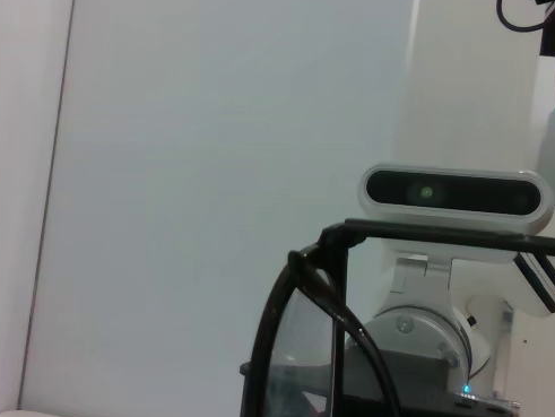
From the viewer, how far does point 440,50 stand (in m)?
1.858

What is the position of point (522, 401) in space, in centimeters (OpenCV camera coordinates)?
(61.6, 48.7, 172.8)

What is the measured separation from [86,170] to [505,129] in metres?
1.315

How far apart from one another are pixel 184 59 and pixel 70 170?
0.609ft

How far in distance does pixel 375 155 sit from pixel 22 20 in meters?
0.397

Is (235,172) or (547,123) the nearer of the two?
(235,172)

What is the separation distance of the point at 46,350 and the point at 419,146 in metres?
1.274

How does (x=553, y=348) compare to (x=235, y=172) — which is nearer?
(x=235, y=172)

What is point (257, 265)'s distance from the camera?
0.772 meters

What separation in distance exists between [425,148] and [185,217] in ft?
3.874

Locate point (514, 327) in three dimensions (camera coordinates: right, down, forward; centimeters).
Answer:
(60.2, 30.2, 174.7)

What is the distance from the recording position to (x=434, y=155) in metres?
1.840

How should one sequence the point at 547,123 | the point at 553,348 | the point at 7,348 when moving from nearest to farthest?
the point at 7,348 → the point at 553,348 → the point at 547,123

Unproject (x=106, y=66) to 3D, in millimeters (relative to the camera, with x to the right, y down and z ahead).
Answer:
(-199, -166, 814)

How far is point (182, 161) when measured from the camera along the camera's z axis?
0.794 metres

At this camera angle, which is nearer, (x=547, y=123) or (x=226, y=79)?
(x=226, y=79)

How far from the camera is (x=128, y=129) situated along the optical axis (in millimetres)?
806

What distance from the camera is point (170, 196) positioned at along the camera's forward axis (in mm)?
793

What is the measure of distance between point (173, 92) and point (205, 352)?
0.986 feet

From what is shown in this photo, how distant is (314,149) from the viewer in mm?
774

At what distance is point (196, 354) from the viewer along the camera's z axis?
2.544 ft

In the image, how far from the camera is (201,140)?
0.793 meters

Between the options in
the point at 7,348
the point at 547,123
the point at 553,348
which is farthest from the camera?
the point at 547,123
